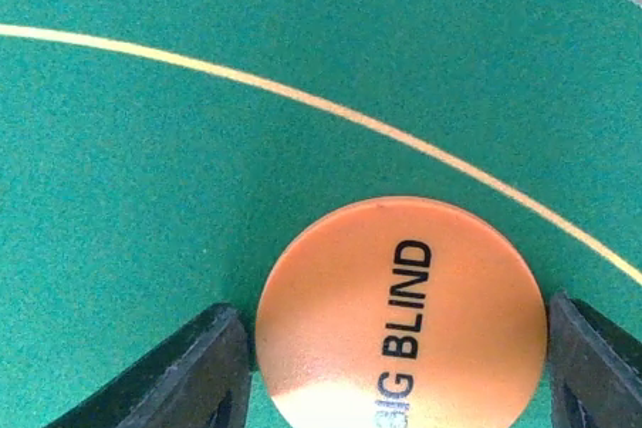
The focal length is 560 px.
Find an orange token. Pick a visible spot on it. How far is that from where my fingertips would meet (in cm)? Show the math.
Where the fingertips would meet: at (397, 333), depth ≈ 9.6 cm
Orange token: at (402, 316), depth ≈ 9.1 cm
Forward = object depth − fingertip depth = 9.1 − 9.6 = -0.5 cm
Right of the fingertips ≈ 0.1 cm
Down from the fingertips ≈ -0.4 cm
Total distance = √(forward² + right² + down²) = √((-0.5)² + 0.1² + (-0.4)²) = 0.6 cm
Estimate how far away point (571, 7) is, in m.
0.087
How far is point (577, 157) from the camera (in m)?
0.091
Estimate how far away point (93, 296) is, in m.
0.096
